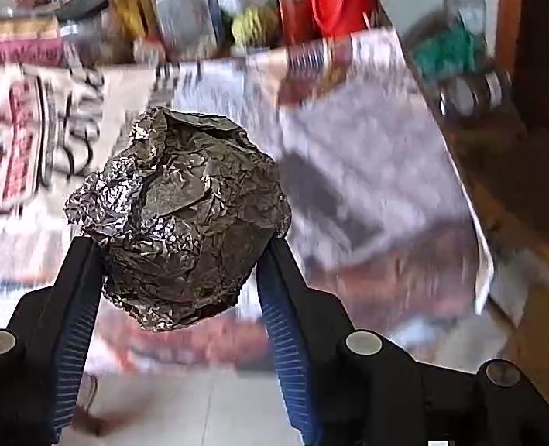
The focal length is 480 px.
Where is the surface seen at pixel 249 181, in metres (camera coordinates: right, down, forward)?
(-0.006, -0.010, 0.116)

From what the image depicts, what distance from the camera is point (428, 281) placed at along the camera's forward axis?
42.4cm

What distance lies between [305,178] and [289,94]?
0.171 meters

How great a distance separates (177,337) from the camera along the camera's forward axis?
50.0cm

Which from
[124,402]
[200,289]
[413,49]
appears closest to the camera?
[200,289]

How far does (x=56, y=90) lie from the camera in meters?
0.688

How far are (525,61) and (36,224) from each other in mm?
1815

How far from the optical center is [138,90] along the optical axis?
2.274ft

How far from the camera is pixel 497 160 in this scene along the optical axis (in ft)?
2.874

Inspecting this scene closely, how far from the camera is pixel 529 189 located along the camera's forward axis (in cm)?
82.0

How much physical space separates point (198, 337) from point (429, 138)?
0.346 metres

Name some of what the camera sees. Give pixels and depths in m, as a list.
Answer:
- tiled floor (173, 444): 1.020 m
- printed newspaper-style cloth (374, 158): 0.535 m
- foil ball (180, 216): 0.108 m

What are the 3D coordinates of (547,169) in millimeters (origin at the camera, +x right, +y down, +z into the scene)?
(552, -76, 839)

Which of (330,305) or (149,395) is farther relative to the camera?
(149,395)

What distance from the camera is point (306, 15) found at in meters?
0.702

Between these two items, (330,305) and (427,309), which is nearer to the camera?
(330,305)

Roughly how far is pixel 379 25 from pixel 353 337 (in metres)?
0.682

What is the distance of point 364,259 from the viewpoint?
0.446m
